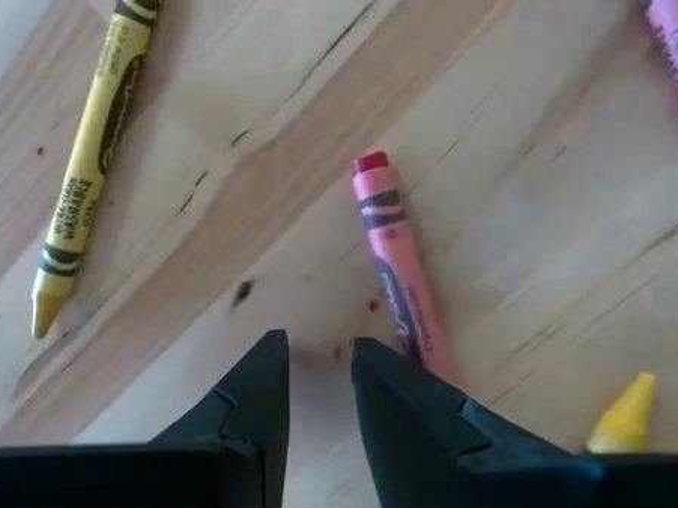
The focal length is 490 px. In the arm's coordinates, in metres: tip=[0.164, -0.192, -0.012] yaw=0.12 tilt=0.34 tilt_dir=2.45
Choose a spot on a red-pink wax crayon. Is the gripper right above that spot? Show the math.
Red-pink wax crayon: at (400, 268)
Going straight down, the gripper lands at: (334, 352)
Gap right in the image ~ 0.015 m
Gap up in the image ~ 0.020 m
Image right, in the arm's axes = (cos(yaw), sin(yaw)) = (cos(0.12), sin(0.12)) = (0.993, 0.120)
Image up, in the arm's axes = (-sin(yaw), cos(yaw)) = (-0.120, 0.993)
Move = gap right * image right + gap up * image up = 0.015 * (0.993, 0.120) + 0.020 * (-0.120, 0.993) = (0.012, 0.022) m
New position = tip + move = (0.164, -0.192) + (0.012, 0.022) = (0.176, -0.170) m
Length of the move = sqrt(0.012**2 + 0.022**2) = 0.025 m
Lined up (within 0.02 m)? 0.025 >= 0.02, so no
